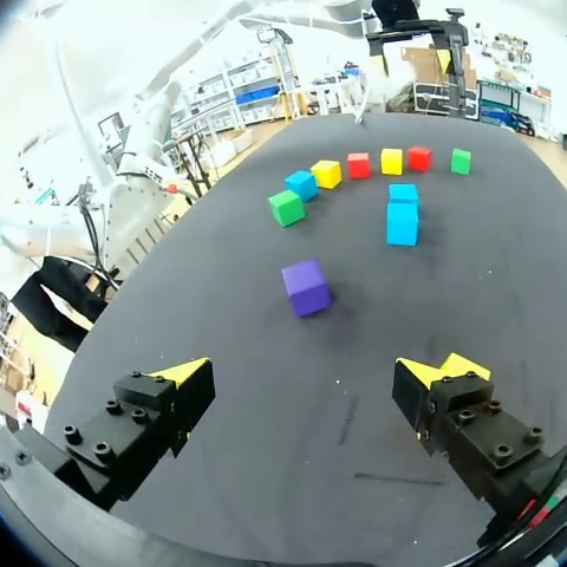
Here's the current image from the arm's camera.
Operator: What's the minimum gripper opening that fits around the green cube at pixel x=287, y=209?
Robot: Somewhere near 3.5 cm.
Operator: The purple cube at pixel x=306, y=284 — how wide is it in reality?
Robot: Roughly 2.9 cm.
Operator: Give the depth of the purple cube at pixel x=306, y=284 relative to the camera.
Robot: Its depth is about 18.5 cm.
